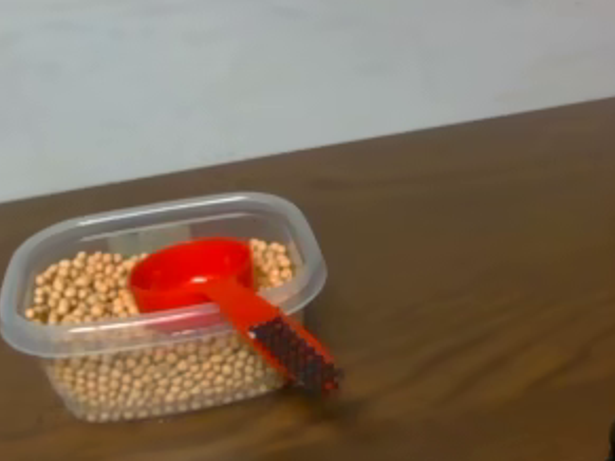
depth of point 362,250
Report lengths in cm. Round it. 48 cm.
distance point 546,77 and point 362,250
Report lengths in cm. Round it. 32 cm.
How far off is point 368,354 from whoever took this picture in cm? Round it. 38 cm.
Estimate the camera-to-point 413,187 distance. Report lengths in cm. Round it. 56 cm.
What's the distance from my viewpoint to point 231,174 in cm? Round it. 61 cm.
